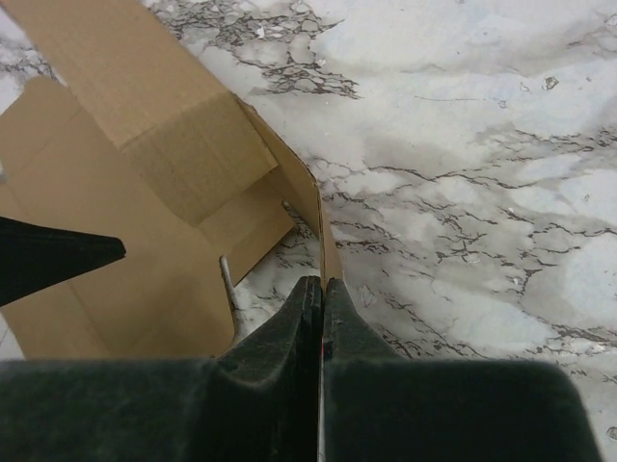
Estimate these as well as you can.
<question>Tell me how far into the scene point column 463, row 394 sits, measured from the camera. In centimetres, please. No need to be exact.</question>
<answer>approximately 3 centimetres</answer>
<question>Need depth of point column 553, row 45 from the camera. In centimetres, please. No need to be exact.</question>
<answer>approximately 21 centimetres</answer>
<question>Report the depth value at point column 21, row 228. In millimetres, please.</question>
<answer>approximately 186 millimetres</answer>
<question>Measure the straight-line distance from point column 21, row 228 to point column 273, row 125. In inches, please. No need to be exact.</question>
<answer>approximately 6 inches</answer>
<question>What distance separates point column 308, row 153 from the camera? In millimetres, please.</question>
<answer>approximately 248 millimetres</answer>
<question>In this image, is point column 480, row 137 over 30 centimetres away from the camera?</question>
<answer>no</answer>
